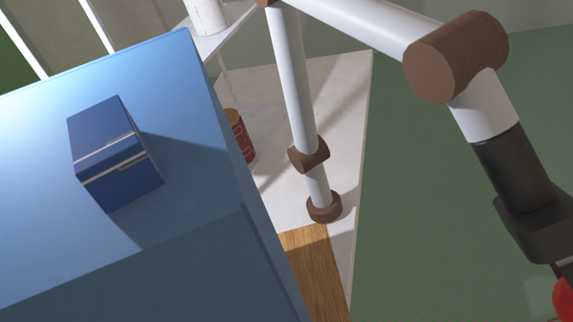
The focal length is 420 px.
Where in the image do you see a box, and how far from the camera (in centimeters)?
[111, 155], 26.8 centimeters

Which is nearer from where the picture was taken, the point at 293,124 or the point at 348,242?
the point at 293,124

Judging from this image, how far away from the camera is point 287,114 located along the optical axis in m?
1.24

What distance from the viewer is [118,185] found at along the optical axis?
280 millimetres

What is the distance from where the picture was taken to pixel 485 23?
1.087 ft

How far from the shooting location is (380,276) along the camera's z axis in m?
1.49

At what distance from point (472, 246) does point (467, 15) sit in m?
1.32

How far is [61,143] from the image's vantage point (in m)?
0.39

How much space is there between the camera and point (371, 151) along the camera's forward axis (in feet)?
6.59

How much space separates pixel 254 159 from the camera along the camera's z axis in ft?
3.61

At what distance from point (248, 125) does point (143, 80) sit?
30.97 inches

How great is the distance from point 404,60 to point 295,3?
7.49 inches

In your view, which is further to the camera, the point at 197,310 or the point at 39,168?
the point at 39,168

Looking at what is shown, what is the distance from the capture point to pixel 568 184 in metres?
1.57

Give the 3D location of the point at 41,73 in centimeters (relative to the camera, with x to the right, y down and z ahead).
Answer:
(-45.0, -16.0, 76.4)

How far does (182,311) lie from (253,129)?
940 mm

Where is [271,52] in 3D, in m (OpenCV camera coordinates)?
(-0.104, -0.747, 2.872)

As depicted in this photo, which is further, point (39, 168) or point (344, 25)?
point (344, 25)
